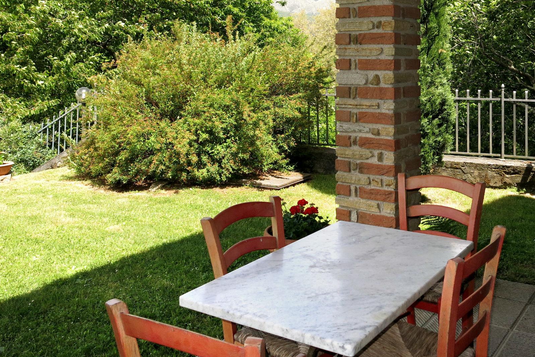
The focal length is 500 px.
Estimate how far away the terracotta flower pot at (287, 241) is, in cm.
281.8
